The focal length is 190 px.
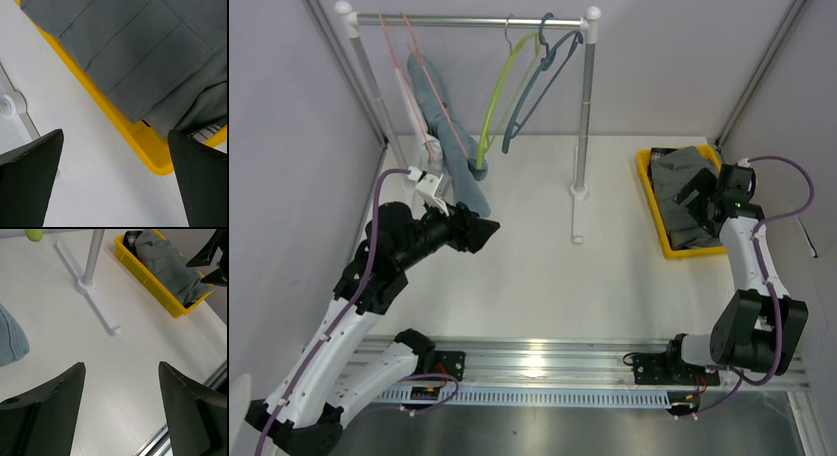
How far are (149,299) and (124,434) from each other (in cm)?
44.3

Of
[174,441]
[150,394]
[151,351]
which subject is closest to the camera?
[174,441]

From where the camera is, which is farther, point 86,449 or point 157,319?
point 157,319

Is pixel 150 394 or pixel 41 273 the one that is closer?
pixel 150 394

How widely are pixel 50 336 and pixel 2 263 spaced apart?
0.857 feet

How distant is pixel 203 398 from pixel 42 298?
1.707 ft

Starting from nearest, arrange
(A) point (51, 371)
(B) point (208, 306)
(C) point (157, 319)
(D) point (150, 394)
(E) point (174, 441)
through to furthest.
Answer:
(E) point (174, 441) < (A) point (51, 371) < (D) point (150, 394) < (C) point (157, 319) < (B) point (208, 306)

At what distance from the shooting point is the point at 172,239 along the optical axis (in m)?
0.83

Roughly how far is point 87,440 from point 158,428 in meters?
0.18

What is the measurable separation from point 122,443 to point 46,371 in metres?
0.24

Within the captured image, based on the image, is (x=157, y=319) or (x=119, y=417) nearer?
(x=119, y=417)

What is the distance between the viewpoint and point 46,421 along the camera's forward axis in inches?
3.03

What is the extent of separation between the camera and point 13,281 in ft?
1.69

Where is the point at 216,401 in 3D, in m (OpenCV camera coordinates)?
(0.040, 0.023, 0.069)

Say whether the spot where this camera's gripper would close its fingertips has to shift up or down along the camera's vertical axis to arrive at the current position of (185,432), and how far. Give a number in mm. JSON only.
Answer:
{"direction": "down", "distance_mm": 26}

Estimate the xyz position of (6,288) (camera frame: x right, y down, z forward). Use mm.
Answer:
(-281, -142, 497)

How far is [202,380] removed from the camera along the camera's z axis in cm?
56.3

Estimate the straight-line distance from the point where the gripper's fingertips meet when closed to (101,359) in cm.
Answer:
34.2

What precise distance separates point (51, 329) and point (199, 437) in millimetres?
462

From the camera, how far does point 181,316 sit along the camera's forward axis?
0.67m

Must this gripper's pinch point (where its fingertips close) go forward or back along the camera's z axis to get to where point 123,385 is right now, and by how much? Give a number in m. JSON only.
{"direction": "forward", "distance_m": 0.325}

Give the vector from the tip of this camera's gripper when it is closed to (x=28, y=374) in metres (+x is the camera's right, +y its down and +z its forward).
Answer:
(-0.194, 0.054, 0.266)

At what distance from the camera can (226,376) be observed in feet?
1.96

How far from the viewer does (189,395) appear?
0.08 meters

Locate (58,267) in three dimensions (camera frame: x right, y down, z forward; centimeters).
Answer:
(-17.2, -23.6, 58.8)

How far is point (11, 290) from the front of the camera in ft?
1.64

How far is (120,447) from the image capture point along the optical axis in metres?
0.41
